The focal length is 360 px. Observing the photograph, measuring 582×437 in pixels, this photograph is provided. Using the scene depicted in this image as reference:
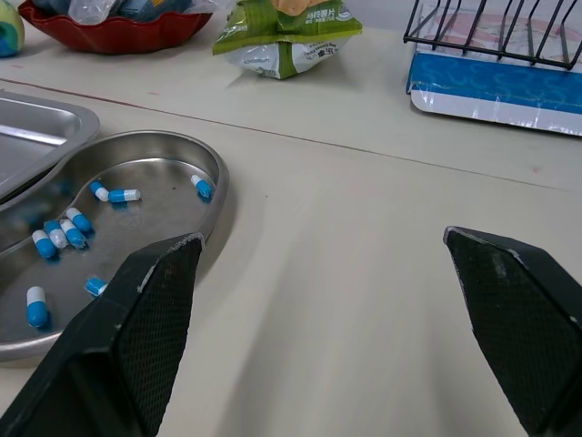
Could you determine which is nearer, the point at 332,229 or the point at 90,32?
the point at 332,229

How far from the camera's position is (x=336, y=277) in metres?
0.189

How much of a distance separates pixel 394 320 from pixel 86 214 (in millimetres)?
192

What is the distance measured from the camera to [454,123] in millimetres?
340

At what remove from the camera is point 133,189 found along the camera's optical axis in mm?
243

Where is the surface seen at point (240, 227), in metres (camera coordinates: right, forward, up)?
(-0.031, 0.215, -0.005)

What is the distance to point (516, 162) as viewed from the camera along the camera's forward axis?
11.38 inches

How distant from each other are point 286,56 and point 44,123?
23.4cm

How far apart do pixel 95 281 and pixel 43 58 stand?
0.387 m

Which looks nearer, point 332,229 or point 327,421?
point 327,421

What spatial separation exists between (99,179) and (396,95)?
304 mm

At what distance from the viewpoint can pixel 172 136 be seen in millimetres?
257

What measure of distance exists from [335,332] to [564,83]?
0.331 metres

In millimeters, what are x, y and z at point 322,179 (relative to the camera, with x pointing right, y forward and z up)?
(22, 256, 28)

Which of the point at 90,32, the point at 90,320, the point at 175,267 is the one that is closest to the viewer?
the point at 90,320

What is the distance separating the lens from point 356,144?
298 millimetres

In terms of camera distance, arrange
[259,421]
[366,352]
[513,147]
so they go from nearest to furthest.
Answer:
[259,421] < [366,352] < [513,147]

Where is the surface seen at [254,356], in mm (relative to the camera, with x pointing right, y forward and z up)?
(-16, 154, -59)

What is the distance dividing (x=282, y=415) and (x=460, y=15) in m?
0.505

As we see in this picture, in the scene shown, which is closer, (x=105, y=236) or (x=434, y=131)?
(x=105, y=236)

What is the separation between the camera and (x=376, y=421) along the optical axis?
136 millimetres

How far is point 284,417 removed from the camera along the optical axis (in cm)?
13.6

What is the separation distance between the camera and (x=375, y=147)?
297 mm
